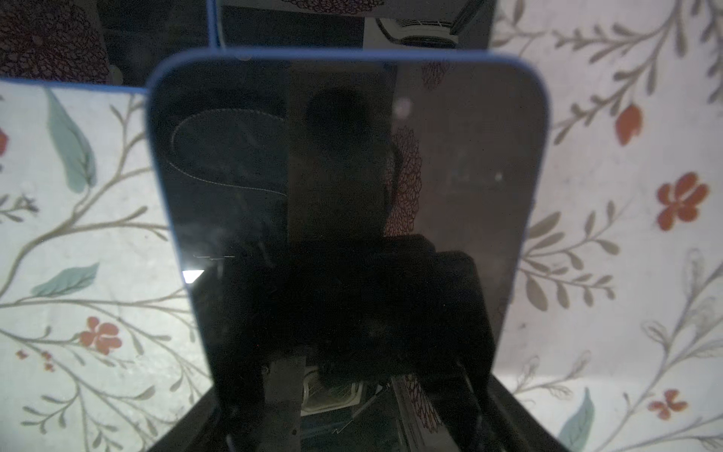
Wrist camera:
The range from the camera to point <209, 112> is 6.8 cm.
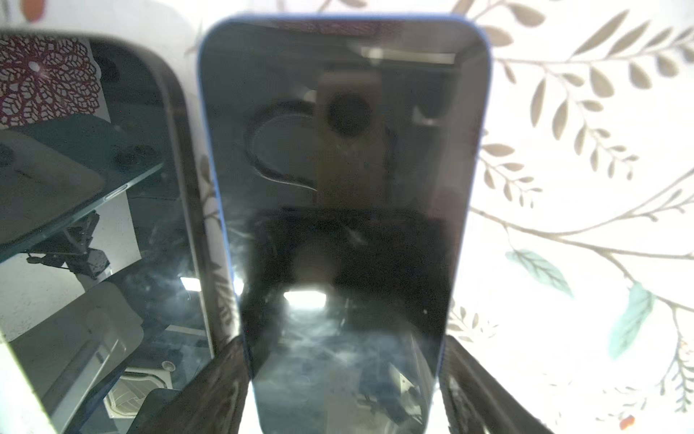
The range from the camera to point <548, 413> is 11.5 cm.
